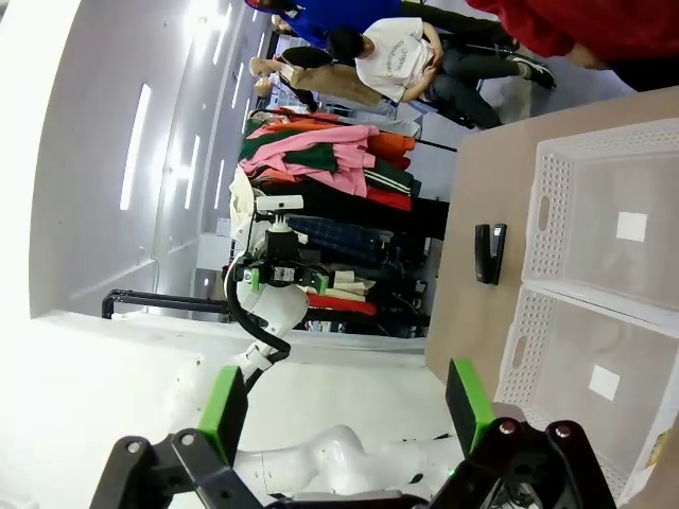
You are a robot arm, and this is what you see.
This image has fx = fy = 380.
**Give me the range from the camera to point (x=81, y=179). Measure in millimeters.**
2195 mm

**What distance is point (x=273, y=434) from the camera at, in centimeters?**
156.6 cm

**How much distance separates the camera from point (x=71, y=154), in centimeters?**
201.3 cm

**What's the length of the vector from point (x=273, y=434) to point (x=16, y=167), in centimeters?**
195.6 cm

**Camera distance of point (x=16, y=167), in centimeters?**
152.3 cm

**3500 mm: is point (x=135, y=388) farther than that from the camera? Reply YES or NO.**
NO

